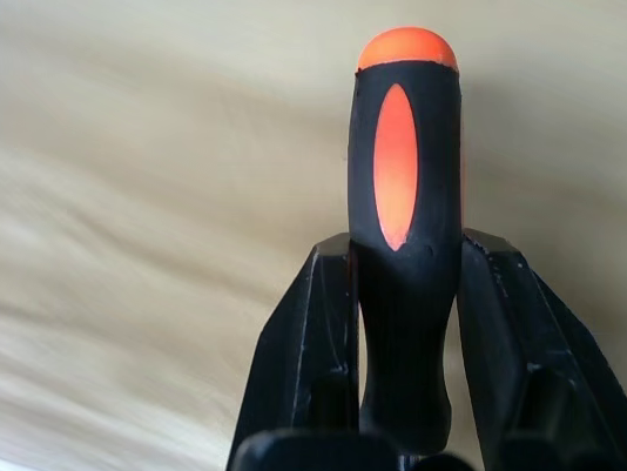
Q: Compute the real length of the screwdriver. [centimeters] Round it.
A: 9 cm
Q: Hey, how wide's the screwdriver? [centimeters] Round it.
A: 2 cm
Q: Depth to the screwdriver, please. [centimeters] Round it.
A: 9 cm
